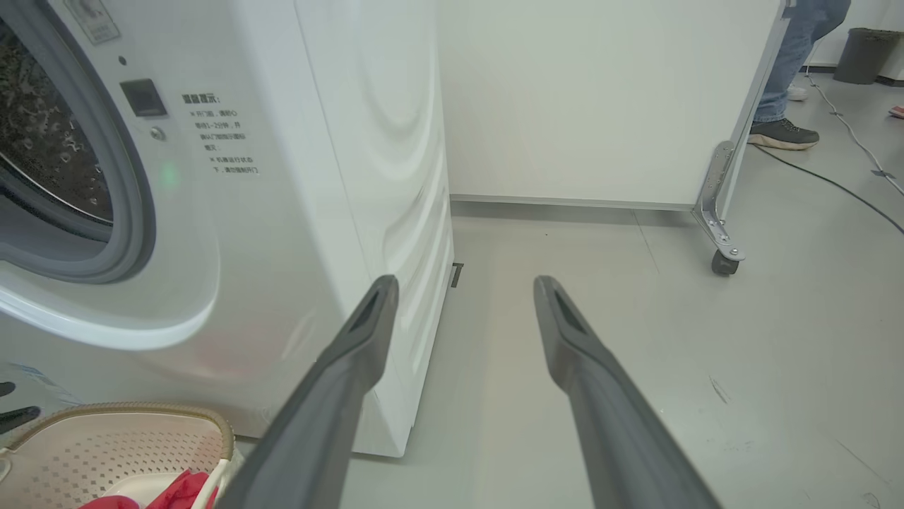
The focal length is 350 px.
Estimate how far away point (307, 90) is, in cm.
20.9
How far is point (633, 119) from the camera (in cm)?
70.8
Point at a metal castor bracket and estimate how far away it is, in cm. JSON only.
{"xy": [729, 255], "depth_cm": 68.6}
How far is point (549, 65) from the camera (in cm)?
67.4
